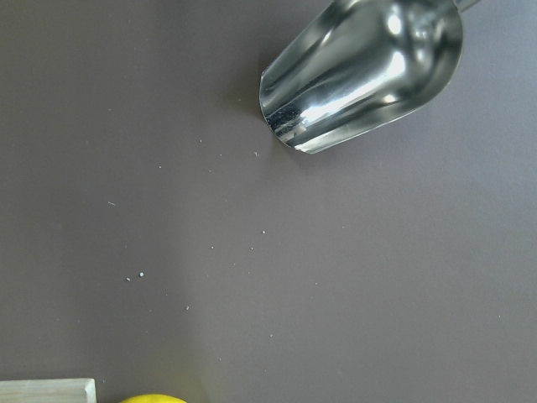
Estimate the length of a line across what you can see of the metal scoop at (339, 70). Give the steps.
Real size ≈ 14.9 cm
Opposite edges: (260, 104), (461, 20)
Apparent size = √((461 − 260)² + (104 − 20)²) = 218 px
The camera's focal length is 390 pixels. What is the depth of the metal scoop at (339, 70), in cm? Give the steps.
Depth = focal length × real size ÷ apparent size = 390 × 14.9 ÷ 218 = 26.7 cm
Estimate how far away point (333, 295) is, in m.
0.32
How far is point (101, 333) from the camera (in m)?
0.31
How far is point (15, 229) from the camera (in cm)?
29.8
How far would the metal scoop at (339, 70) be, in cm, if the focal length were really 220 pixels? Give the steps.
Depth = focal length × real size ÷ apparent size = 220 × 14.9 ÷ 218 = 15.0 cm
